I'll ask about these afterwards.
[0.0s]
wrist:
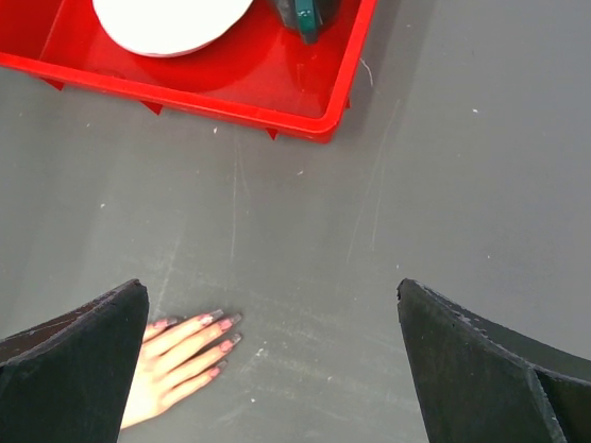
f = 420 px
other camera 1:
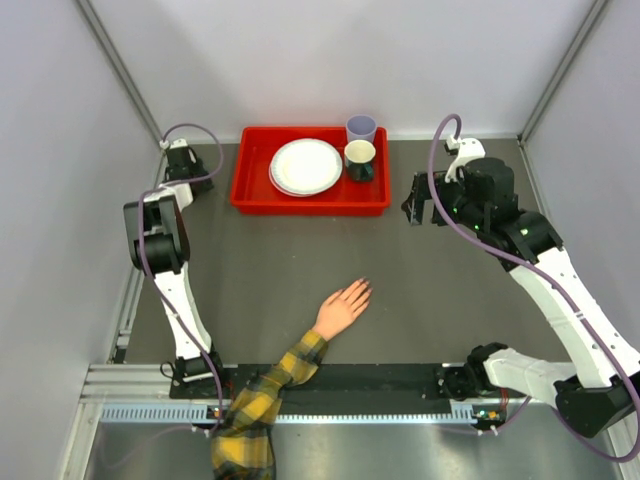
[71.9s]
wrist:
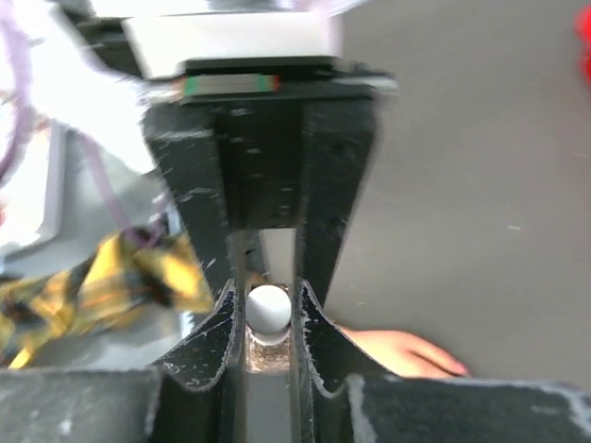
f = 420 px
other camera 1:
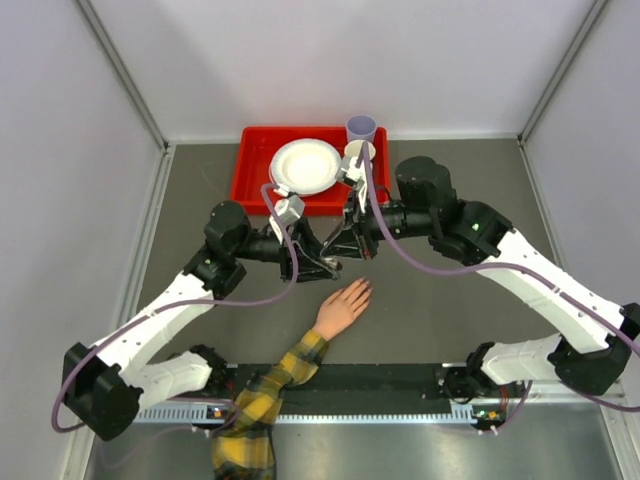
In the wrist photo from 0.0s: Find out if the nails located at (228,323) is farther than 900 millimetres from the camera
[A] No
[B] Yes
[A]
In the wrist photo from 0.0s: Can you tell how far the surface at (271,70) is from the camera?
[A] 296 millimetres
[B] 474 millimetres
[B]
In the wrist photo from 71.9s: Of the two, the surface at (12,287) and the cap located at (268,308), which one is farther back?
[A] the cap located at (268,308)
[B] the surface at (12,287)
[B]
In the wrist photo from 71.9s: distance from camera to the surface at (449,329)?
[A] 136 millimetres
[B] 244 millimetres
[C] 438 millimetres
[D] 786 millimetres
[C]
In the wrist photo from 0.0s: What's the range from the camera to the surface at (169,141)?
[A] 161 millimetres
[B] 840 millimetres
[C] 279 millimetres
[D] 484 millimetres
[D]
